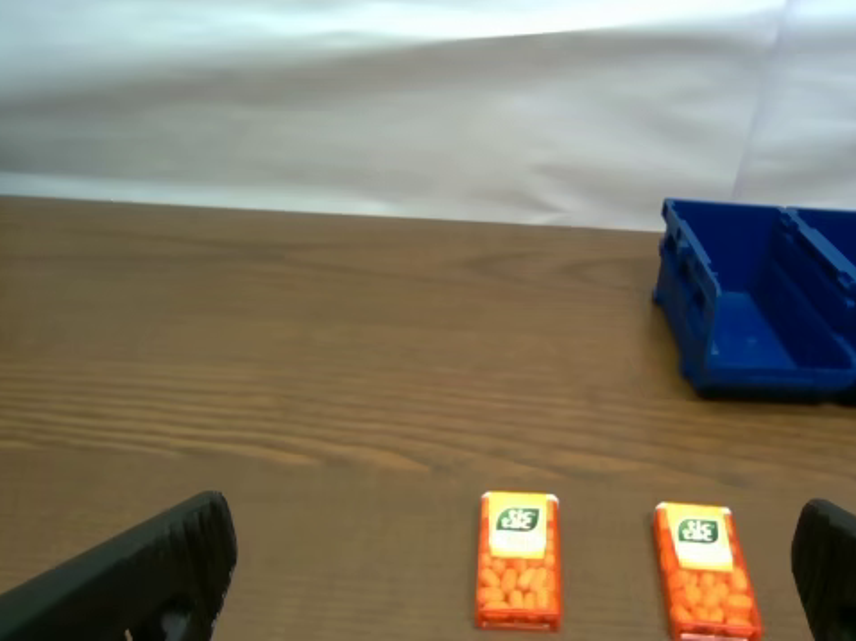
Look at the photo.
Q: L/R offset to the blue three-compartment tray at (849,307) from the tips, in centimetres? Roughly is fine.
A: 20 cm right
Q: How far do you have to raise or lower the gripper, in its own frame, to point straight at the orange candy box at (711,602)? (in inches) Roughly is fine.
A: 6 in down
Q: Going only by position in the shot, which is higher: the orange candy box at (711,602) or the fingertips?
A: the fingertips
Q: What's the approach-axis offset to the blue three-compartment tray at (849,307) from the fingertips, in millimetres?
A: ~268 mm
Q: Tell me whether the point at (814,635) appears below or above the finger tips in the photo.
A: below
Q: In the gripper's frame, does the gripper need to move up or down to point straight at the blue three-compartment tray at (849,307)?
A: down
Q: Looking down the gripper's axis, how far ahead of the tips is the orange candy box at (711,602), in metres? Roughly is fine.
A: ~0.11 m
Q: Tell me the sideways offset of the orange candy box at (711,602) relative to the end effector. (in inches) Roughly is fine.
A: 3 in right
